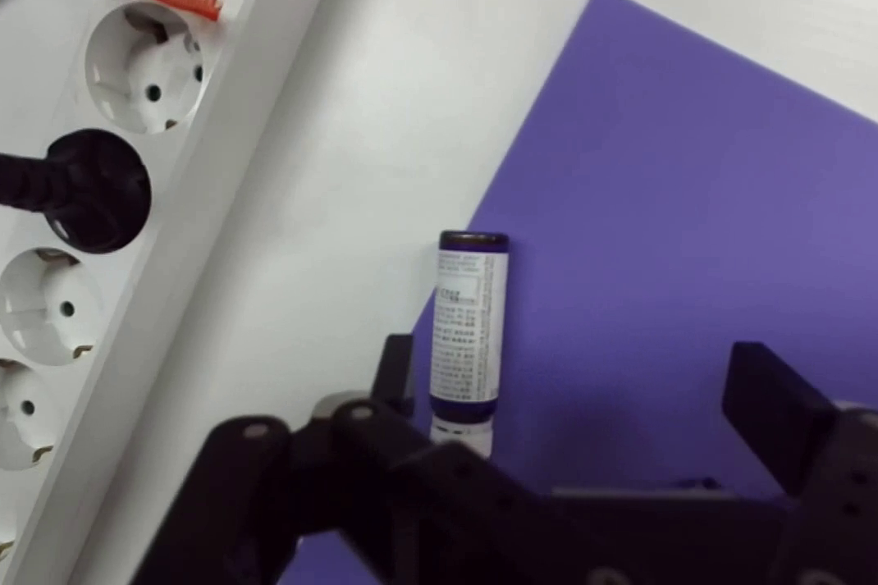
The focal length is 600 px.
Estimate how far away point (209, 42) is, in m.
0.184
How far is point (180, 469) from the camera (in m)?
0.245
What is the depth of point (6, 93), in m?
0.236
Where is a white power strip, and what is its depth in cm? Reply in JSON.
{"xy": [204, 184], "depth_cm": 20.6}
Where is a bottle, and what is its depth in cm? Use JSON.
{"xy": [469, 323], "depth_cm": 20.1}
